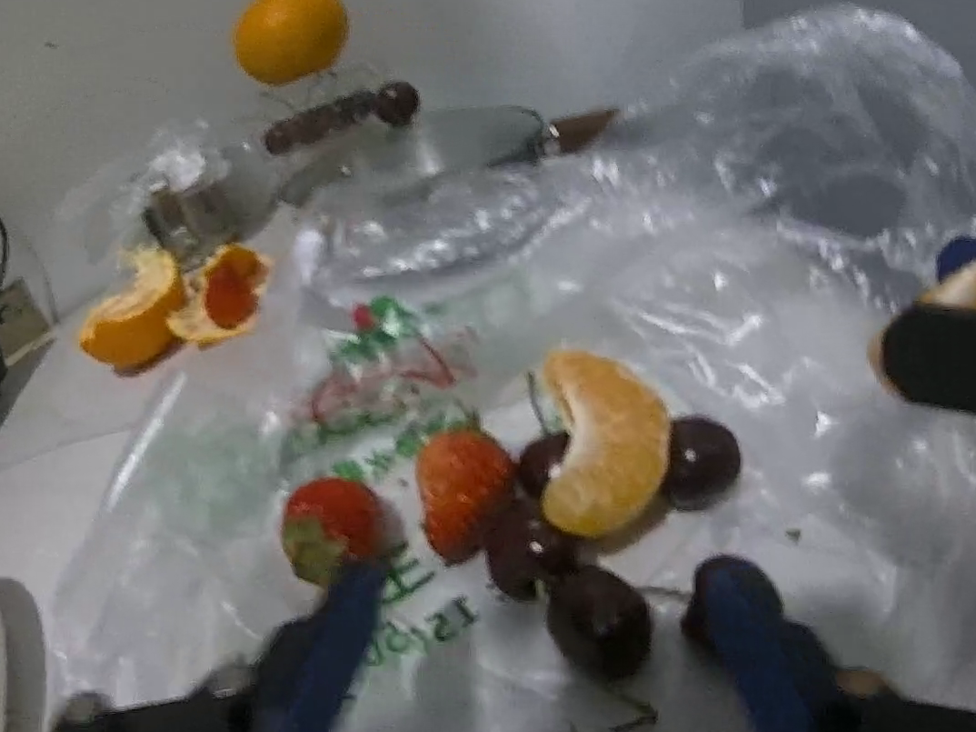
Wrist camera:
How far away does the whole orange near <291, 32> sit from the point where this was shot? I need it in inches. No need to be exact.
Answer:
12 inches
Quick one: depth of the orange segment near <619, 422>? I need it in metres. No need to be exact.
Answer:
0.15 metres
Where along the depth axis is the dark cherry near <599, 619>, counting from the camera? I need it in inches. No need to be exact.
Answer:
5 inches
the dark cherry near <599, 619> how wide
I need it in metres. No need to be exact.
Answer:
0.03 metres
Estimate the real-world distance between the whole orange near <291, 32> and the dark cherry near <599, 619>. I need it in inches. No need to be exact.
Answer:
17 inches
